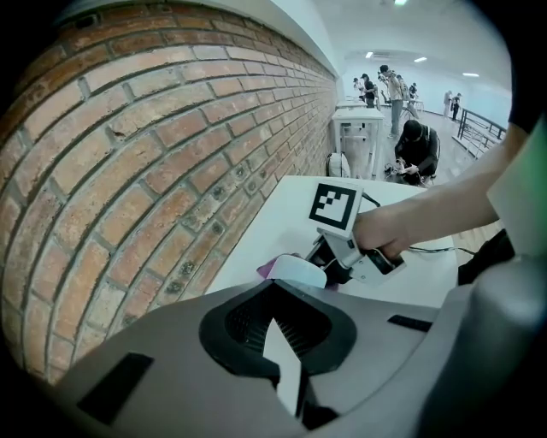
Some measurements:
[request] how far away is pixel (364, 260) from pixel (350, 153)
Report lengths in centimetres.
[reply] 271.9 cm.
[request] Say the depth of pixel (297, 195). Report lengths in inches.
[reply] 18.4 in.
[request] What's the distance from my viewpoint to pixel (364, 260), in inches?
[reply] 5.7 in.
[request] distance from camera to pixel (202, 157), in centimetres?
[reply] 25.9 cm.
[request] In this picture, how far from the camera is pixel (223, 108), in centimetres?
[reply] 26.6 cm.
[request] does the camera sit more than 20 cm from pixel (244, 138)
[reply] Yep.
